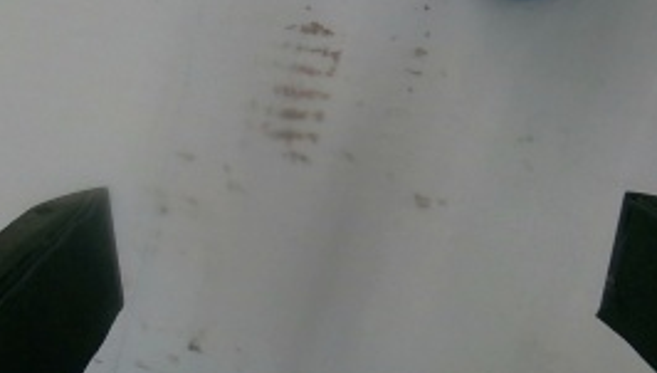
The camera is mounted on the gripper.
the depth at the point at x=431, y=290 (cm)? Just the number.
27.5
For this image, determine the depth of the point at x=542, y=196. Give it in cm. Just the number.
27.0
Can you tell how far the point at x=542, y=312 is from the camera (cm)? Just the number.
27.1
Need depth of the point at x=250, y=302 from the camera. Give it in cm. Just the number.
28.4
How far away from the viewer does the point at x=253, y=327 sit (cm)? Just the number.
28.4
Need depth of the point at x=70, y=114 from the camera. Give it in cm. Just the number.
29.1
